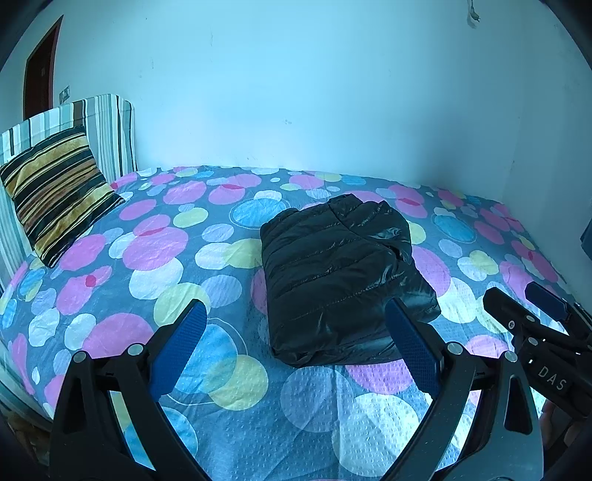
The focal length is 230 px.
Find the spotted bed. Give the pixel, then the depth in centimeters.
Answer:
[155, 259], 41.6 centimeters

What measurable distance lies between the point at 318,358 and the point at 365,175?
2.586 ft

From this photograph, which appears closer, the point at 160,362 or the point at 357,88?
the point at 160,362

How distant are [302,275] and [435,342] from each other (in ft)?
0.663

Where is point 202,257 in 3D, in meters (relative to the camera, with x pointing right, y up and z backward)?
(-0.192, -0.036, -0.436)

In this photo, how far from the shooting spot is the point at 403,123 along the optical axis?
2.380 ft

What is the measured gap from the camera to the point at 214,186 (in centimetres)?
72.4

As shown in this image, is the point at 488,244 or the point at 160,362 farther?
the point at 488,244

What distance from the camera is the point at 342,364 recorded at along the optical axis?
259 mm

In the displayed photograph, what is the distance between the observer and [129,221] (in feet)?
1.791

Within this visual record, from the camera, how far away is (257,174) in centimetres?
82.2

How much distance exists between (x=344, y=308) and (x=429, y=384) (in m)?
0.152

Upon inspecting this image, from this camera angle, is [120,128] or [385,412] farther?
[120,128]

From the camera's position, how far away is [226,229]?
1.738ft

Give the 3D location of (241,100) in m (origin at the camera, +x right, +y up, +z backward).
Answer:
(-0.213, 0.537, -0.743)

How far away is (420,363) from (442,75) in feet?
3.282

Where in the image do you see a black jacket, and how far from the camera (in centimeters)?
(340, 277), 24.0 centimeters

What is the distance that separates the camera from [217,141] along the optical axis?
2.774ft

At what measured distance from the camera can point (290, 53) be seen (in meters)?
0.625
